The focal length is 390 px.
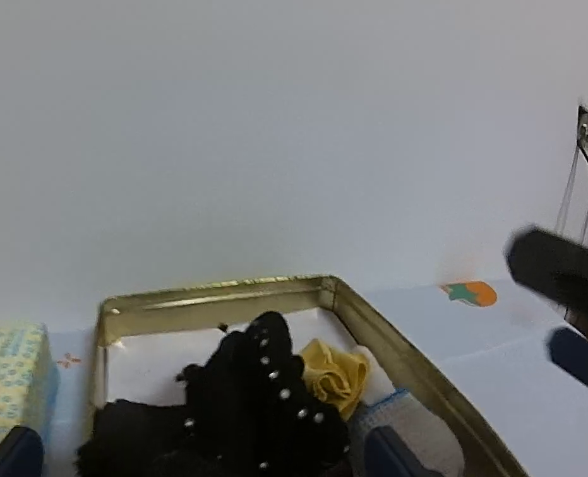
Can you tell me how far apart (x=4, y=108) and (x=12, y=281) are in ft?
0.470

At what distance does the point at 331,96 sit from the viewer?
313 millimetres

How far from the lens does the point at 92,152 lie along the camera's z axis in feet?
0.829

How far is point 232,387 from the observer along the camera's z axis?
0.468 feet

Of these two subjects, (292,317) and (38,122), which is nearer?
(38,122)

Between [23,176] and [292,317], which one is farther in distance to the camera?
[292,317]

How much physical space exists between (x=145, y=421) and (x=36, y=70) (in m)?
0.245

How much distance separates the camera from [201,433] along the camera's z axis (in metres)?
0.135

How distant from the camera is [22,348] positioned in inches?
7.14

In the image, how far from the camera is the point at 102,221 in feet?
0.896

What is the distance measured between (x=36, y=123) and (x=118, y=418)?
21.5 centimetres

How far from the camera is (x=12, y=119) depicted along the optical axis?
0.711ft

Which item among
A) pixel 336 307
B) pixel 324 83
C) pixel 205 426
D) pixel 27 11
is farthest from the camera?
pixel 336 307

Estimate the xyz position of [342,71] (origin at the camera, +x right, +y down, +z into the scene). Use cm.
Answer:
(4.7, -14.3, 30.9)

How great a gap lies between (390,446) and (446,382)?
6.12 inches

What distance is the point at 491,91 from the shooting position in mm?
379

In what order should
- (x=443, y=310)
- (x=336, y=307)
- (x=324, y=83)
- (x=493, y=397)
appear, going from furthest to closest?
(x=443, y=310) > (x=336, y=307) > (x=324, y=83) > (x=493, y=397)

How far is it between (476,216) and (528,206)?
124mm

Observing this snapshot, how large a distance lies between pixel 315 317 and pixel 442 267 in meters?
0.200

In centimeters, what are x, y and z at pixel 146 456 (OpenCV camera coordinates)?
(-5.3, 8.1, 12.0)

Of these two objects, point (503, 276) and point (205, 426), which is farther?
point (503, 276)

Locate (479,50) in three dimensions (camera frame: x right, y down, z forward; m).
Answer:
(0.211, -0.211, 0.353)

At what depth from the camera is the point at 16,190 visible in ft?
0.770
